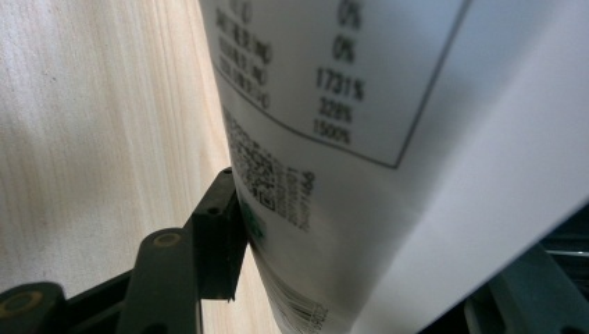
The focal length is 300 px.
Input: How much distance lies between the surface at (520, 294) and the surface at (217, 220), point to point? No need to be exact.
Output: 0.07 metres.
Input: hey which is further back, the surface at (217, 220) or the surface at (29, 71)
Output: The surface at (29, 71).
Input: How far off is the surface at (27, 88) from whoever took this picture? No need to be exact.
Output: 0.11 metres.
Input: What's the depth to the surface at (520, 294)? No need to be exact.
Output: 0.05 metres.
